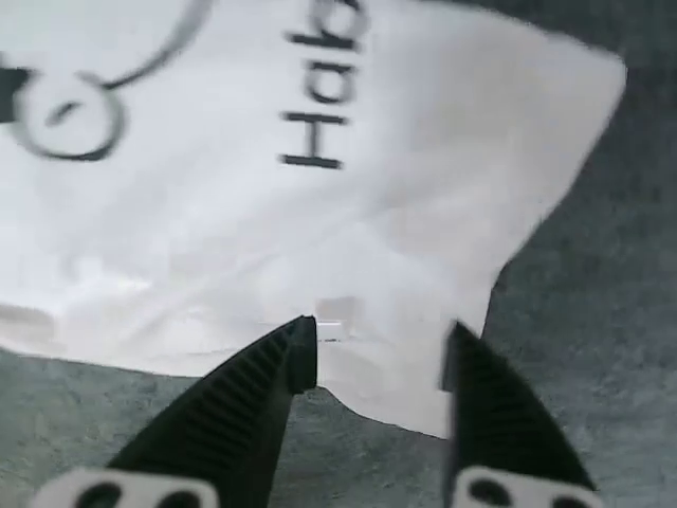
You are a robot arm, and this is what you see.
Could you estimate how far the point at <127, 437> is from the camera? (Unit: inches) About 9.4 inches.
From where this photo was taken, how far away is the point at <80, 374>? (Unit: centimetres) 21.5 centimetres from the camera.
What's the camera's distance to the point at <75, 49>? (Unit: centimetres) About 14.3 centimetres.
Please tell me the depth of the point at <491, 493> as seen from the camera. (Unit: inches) I'd estimate 2.9 inches.
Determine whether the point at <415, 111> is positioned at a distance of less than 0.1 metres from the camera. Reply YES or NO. NO.
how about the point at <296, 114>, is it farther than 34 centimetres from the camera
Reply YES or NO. NO.
